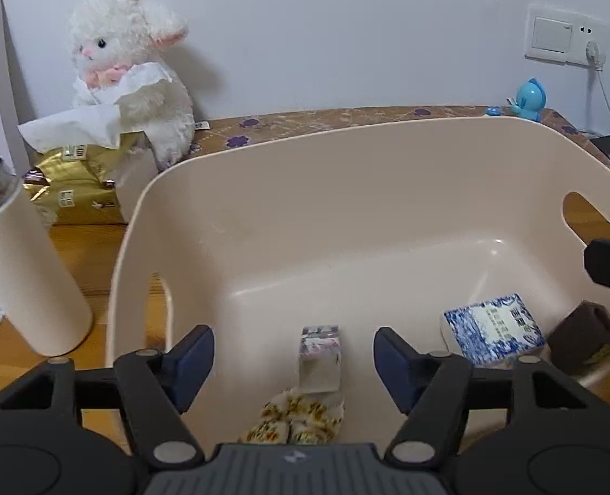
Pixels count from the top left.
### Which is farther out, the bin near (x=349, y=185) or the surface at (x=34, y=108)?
surface at (x=34, y=108)

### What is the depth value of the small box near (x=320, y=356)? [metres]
0.233

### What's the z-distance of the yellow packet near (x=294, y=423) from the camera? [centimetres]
21.2

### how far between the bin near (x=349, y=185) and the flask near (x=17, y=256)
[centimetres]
23.3

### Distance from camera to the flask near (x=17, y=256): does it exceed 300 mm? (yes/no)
No.

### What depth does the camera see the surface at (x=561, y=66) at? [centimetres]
52.0

